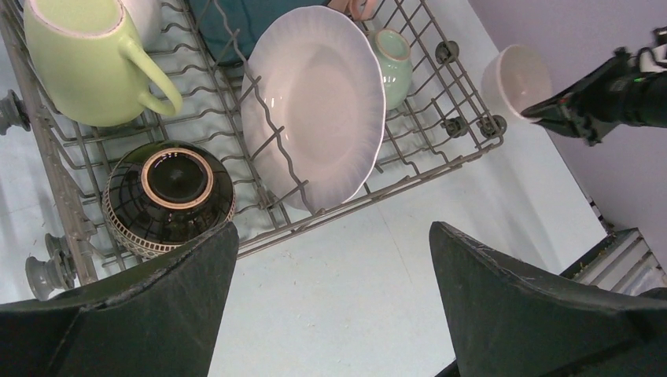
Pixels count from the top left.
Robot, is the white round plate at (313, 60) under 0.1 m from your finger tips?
Nope
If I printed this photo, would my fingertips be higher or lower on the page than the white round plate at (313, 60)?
Lower
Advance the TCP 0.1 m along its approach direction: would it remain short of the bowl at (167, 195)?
Nope
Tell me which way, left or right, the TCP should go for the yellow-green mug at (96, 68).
left
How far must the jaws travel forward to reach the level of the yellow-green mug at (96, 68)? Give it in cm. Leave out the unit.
15
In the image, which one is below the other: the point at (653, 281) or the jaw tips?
The point at (653, 281)
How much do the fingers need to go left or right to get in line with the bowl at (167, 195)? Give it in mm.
127 left
